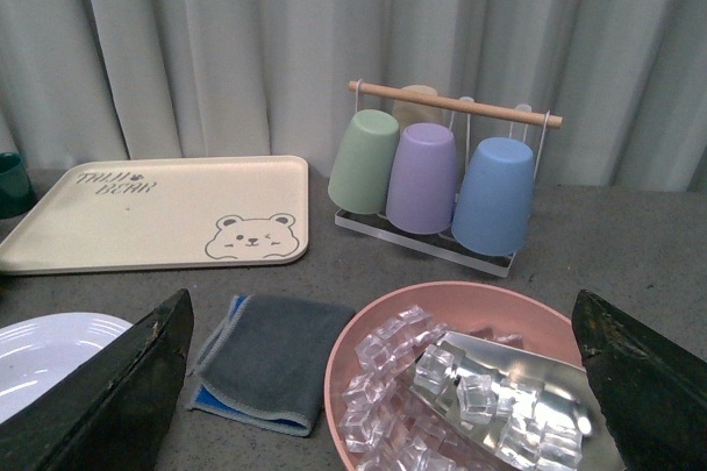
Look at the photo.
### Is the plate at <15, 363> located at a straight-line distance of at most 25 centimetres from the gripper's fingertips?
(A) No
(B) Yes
A

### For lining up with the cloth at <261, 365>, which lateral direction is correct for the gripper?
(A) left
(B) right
A

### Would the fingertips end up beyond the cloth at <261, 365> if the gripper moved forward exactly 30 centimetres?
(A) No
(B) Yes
B

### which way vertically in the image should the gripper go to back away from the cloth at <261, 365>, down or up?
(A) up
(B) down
A

